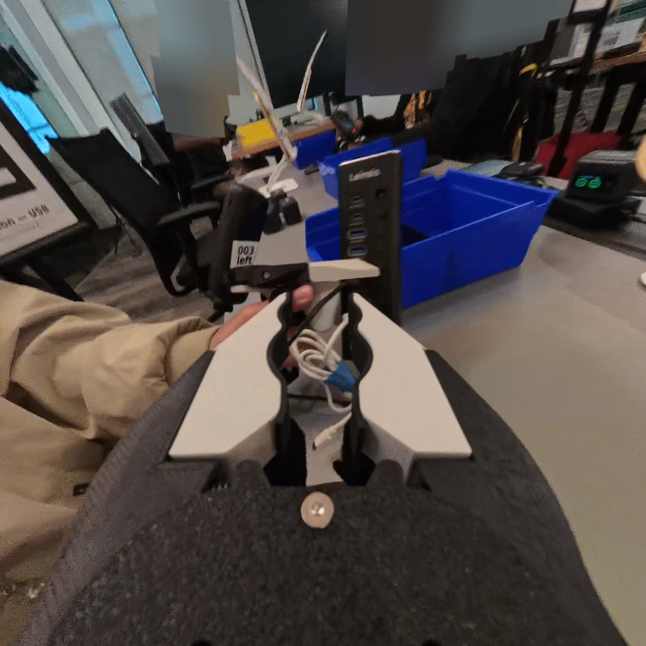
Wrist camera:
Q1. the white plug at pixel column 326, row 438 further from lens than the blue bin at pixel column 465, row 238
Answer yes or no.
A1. no

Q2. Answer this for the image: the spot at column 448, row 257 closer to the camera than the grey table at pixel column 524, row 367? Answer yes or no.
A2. no

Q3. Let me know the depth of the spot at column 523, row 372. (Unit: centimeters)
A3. around 27.8 cm

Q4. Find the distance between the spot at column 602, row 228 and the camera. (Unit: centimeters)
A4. around 42.7 cm

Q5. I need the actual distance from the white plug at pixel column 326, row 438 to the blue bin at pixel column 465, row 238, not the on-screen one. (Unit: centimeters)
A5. around 28.6 cm

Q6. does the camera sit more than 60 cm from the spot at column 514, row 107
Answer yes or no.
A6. yes

